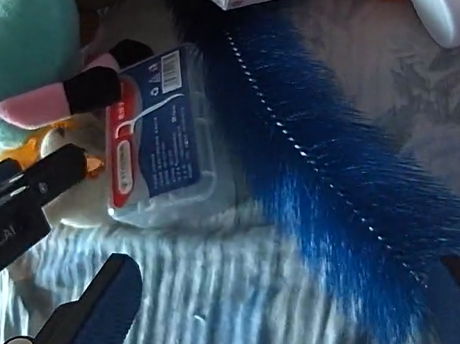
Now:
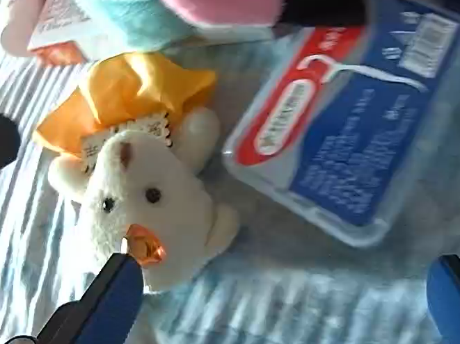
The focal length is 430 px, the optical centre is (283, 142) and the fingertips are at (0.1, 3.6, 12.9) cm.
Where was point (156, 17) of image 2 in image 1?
[7, 129]
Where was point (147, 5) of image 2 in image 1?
out of view
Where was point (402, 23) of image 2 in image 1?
[151, 73]
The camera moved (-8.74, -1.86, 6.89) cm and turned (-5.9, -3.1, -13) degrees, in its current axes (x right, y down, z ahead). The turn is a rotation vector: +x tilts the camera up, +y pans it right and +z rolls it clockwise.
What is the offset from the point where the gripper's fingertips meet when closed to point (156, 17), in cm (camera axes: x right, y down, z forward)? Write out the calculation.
Same point in image 1: (7, 129)
Lens distortion: too large to triangulate
Estimated depth ≈ 12.9 cm
Right of the camera ≈ -4.1 cm
Down from the camera ≈ -4.0 cm
From the fingertips = (right, down, depth) - fingertips = (-4.1, -4.0, 12.9) - (0.1, 3.6, 12.9) = (-4.2, -7.6, 0.0) cm
Would the fingertips close on that exact spot? no
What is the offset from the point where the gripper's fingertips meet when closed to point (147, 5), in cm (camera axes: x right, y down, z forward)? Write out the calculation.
Same point in image 1: out of view, so can't triangulate
Estimated depth ≈ 12.4 cm
Right of the camera ≈ -4.2 cm
Down from the camera ≈ -4.3 cm
From the fingertips = (right, down, depth) - fingertips = (-4.2, -4.3, 12.4) - (0.1, 3.6, 12.9) = (-4.3, -7.9, -0.5) cm
Would the fingertips close on that exact spot? no
